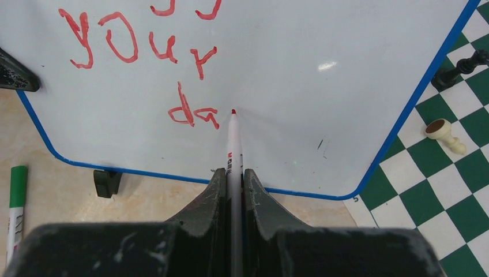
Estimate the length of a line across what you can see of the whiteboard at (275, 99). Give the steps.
Actual span ≈ 30.2 cm
Endpoints: (22, 99), (416, 99)
Apparent span = 416 − 22 = 394 px
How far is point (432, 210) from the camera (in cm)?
26.1
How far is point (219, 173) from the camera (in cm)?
12.4
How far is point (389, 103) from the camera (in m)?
0.18
